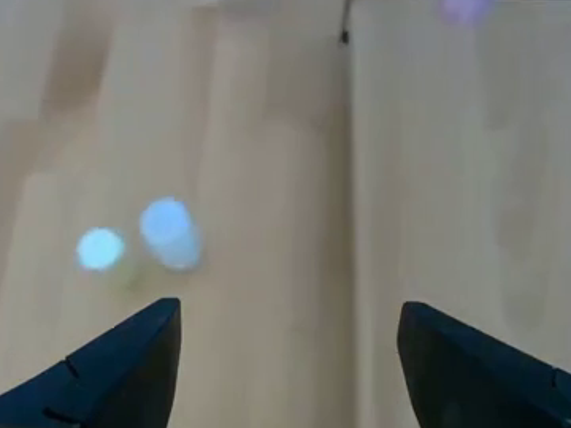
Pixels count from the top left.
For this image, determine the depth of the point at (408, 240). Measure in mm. 344mm
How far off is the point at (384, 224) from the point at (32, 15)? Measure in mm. 364mm
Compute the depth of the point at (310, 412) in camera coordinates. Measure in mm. 345mm
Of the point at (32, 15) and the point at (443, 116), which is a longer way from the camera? the point at (32, 15)
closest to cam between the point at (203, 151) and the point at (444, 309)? the point at (444, 309)
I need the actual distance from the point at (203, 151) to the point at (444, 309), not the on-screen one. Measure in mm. 216mm
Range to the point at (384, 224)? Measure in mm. 347mm
